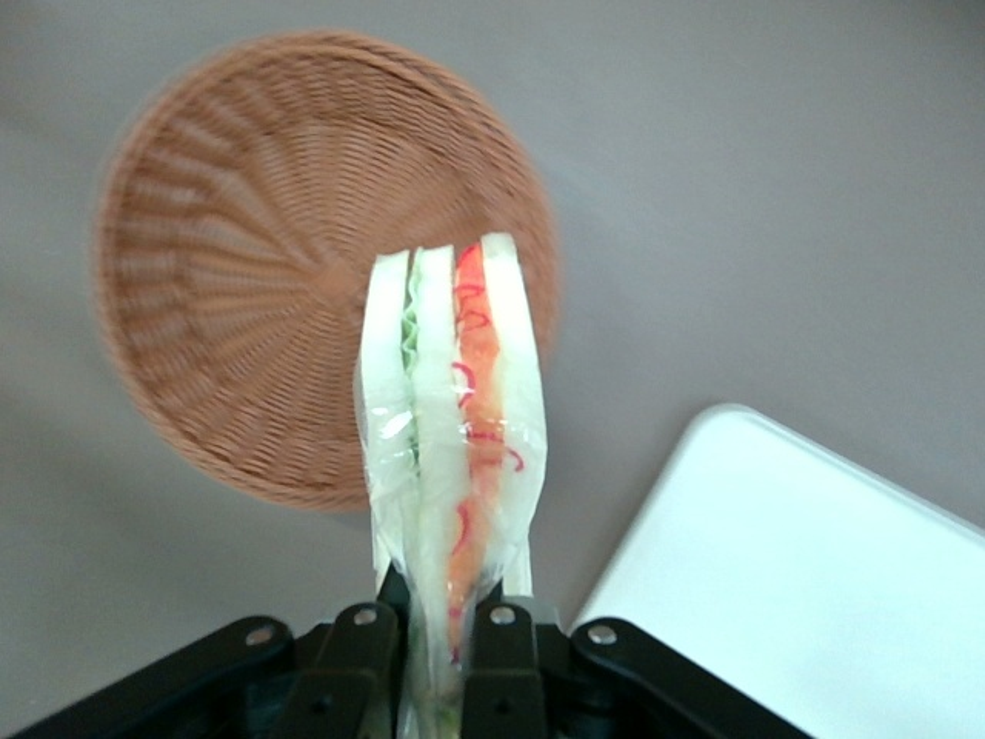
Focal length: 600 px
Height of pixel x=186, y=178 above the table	2.6 centimetres
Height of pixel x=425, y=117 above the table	3.4 centimetres
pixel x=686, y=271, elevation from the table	0.0 centimetres
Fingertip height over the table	26.8 centimetres
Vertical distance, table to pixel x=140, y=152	5.1 centimetres
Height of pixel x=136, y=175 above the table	4.7 centimetres
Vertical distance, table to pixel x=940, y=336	0.0 centimetres
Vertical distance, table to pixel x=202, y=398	2.8 centimetres
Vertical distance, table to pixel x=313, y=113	1.5 centimetres
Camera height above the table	42.2 centimetres
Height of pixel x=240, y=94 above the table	4.0 centimetres
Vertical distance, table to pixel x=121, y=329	4.8 centimetres
